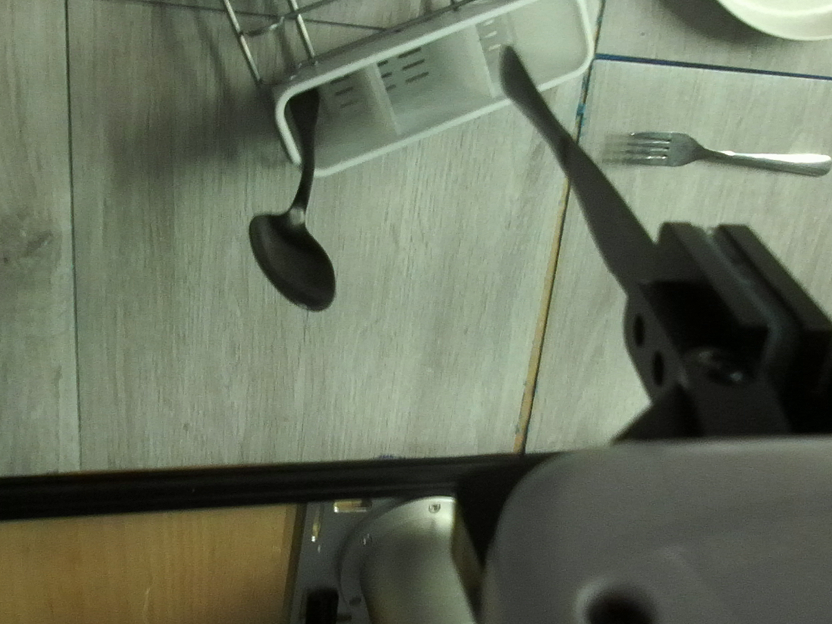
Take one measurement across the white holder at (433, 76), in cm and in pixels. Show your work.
True span ≈ 16.5 cm
Edge pixels: (279, 132), (585, 15)
Span in the image = √((585 - 279)² + (132 - 15)²) = 328 px
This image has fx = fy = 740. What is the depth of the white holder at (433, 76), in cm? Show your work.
Depth = focal length × true span / span in the image = 740 × 16.5 / 328 = 37.2 cm
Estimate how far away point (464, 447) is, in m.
0.567
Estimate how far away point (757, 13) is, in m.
0.484
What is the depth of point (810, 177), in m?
0.558
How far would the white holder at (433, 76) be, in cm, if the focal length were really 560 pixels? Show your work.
Depth = focal length × true span / span in the image = 560 × 16.5 / 328 = 28.2 cm
